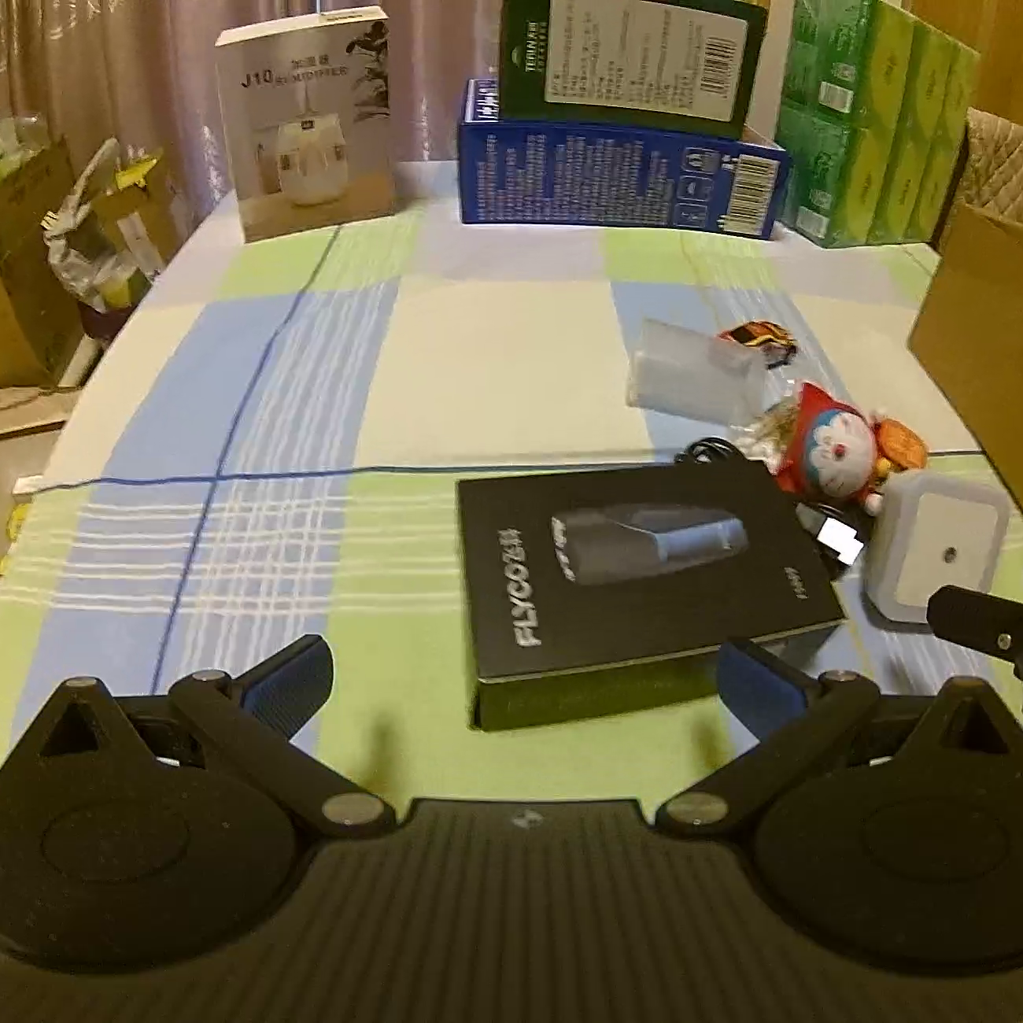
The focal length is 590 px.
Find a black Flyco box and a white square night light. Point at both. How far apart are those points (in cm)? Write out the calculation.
Black Flyco box: pixel (643, 574), depth ≈ 18.7 cm
White square night light: pixel (939, 551), depth ≈ 20.3 cm
Gap across the image ≈ 13.7 cm
Depth gap = 20.3 − 18.7 = 1.6 cm
Straight-line distance = √(gap across the image² + depth gap²) = √(13.7² + 1.6²) = 13.8 cm
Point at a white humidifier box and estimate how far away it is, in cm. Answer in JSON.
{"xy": [308, 127], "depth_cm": 36.8}
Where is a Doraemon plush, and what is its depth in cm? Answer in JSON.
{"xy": [841, 452], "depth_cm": 22.6}
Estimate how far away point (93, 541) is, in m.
0.232
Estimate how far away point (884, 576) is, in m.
0.211
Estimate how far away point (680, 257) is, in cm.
42.5
